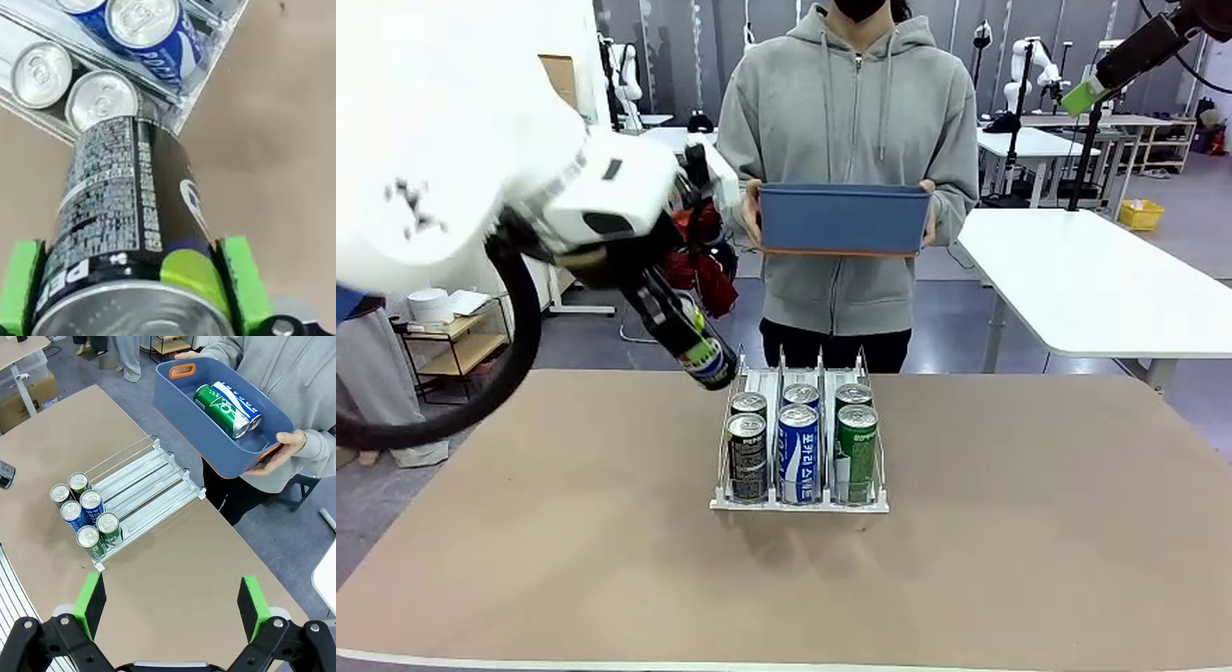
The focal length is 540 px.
Question: What's the distance from my viewpoint to the black Pepsi can near x=120, y=185 in cm? Tell me briefly.
Answer: Somewhere near 14.8cm.

Question: What's the distance from my viewpoint to the spot at x=233, y=284 in cm? Tell me briefly.
Answer: Somewhere near 12.9cm.

Question: What's the distance from my viewpoint to the spot at x=21, y=153 in cm? Tell me briefly.
Answer: Somewhere near 51.8cm.

Question: What's the distance from my viewpoint to the spot at x=264, y=83 in cm? Tell me briefly.
Answer: Somewhere near 47.3cm.

Question: What's the distance from my viewpoint to the spot at x=141, y=137 in cm? Tell me briefly.
Answer: Somewhere near 17.7cm.

Question: What's the distance from my viewpoint to the spot at x=171, y=249 in cm? Tell me briefly.
Answer: Somewhere near 12.2cm.

Question: Is the spot at x=194, y=198 in front of the spot at x=192, y=12, as seen from the camera?
Answer: yes

Question: I'm wondering how far the black Pepsi can near x=120, y=185 is from the spot at x=194, y=198. [cm] Tell me briefly.
Answer: Just about 2.6cm.

